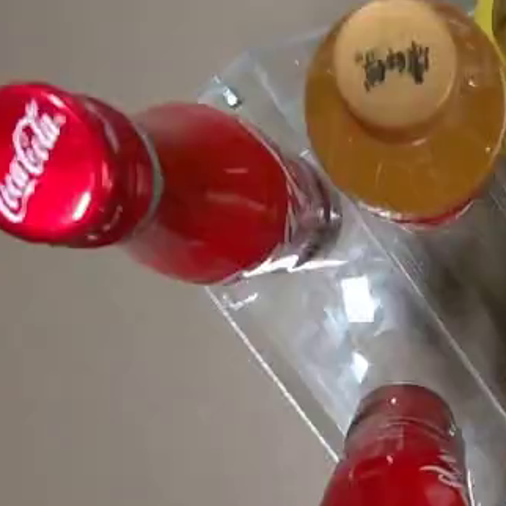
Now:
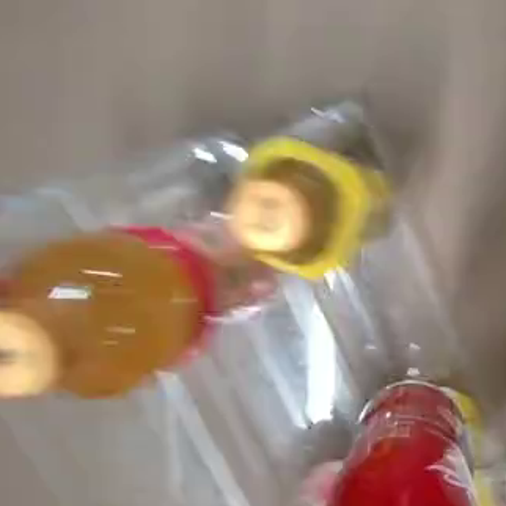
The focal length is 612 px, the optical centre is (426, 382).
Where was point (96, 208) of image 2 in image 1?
hidden
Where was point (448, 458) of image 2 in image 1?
moved
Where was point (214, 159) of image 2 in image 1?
hidden
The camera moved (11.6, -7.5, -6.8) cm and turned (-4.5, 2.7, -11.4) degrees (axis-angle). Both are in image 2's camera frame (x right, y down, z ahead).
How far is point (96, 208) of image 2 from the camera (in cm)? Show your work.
In image 1: hidden, so can't triangulate
Depth by eye ≈ 46.9 cm
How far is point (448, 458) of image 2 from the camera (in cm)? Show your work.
In image 1: it moved, so can't triangulate
Depth by eye ≈ 19.2 cm
